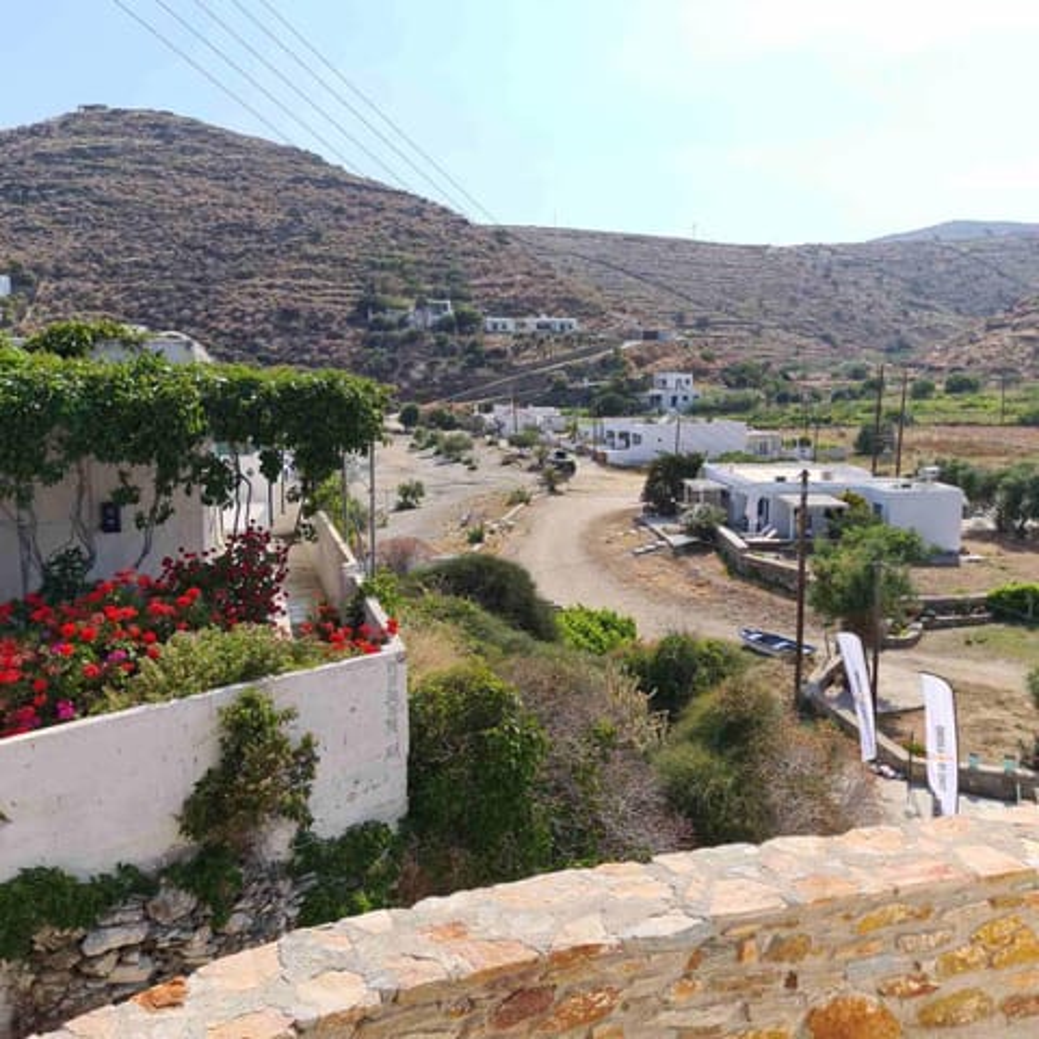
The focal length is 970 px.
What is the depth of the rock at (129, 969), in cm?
598.8
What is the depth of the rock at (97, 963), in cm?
587.5
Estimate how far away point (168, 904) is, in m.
6.145
